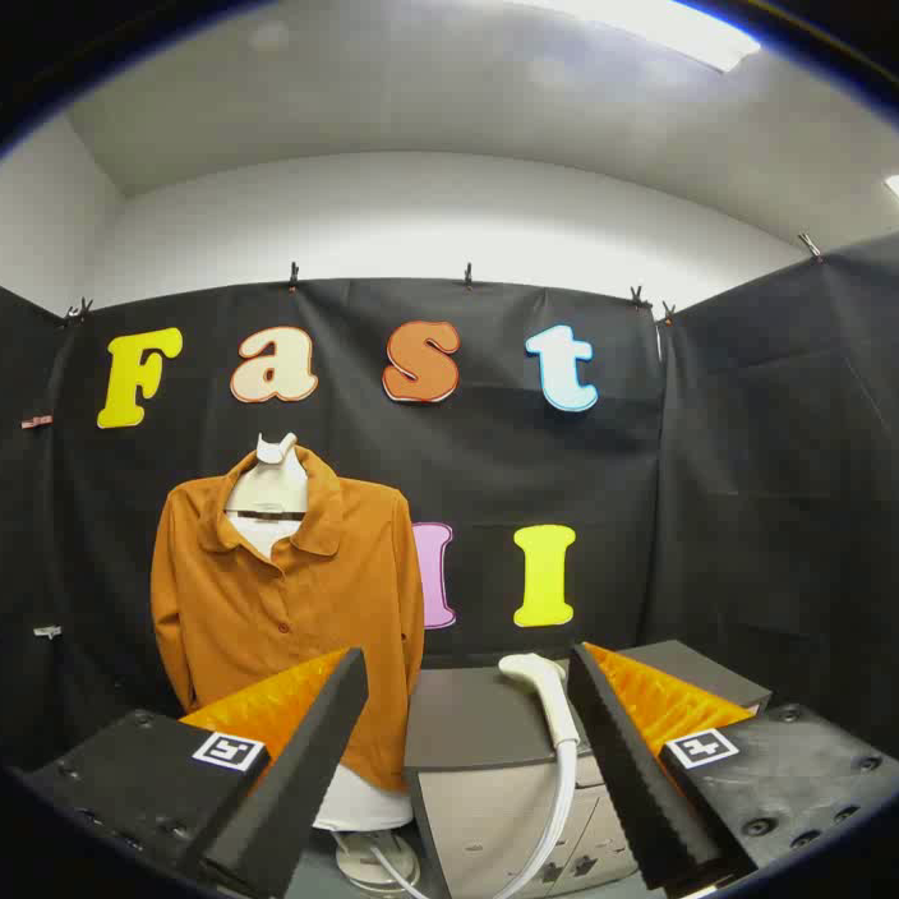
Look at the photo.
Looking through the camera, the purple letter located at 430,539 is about 990 mm away.
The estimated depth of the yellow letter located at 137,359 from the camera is 831 mm.
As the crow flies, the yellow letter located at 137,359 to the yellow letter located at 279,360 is 453 mm.
